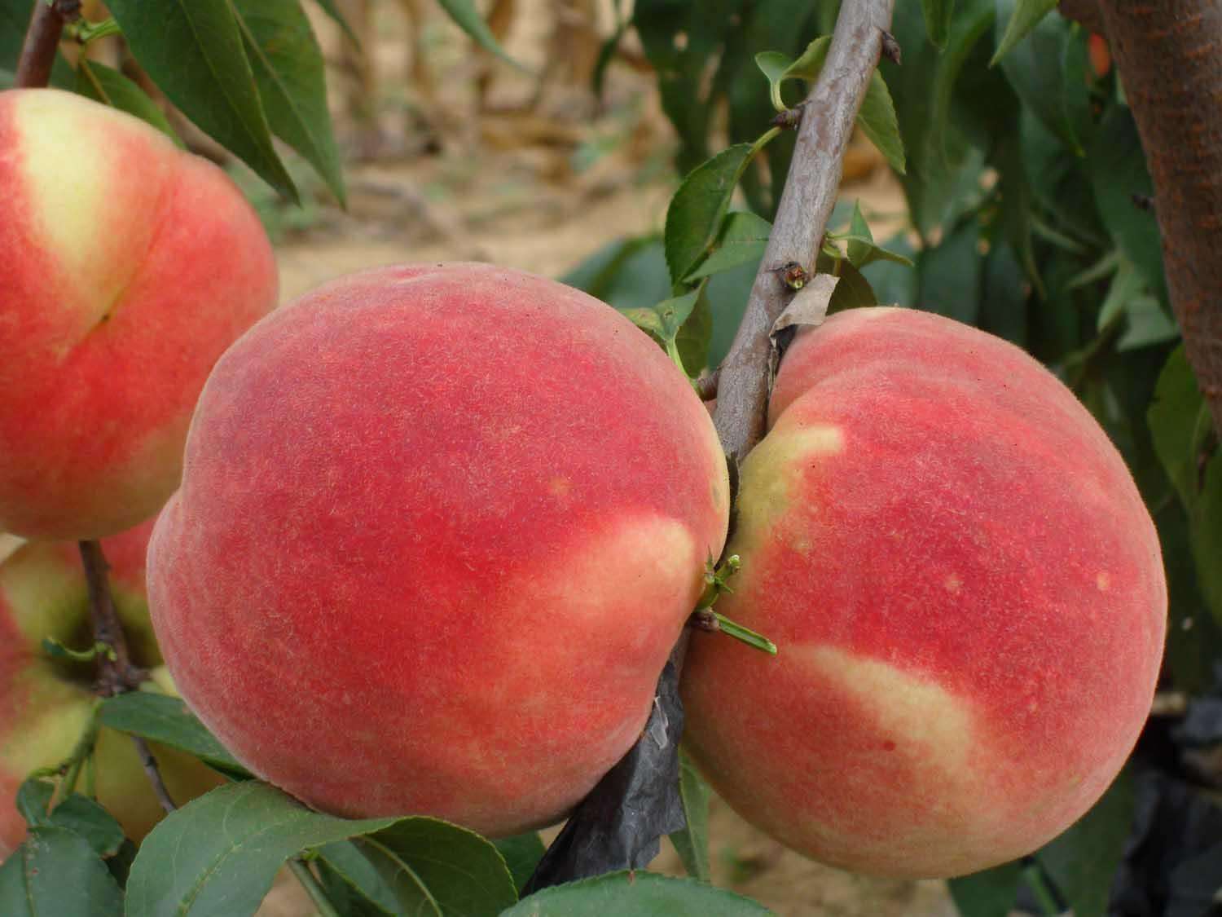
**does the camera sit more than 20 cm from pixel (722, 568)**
Yes.

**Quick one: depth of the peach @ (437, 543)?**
Around 27.3 cm.

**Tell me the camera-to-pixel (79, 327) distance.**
Around 34.6 cm.

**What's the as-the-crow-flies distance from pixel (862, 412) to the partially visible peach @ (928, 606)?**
Around 3.2 cm.

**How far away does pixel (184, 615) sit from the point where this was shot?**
Around 29.0 cm.

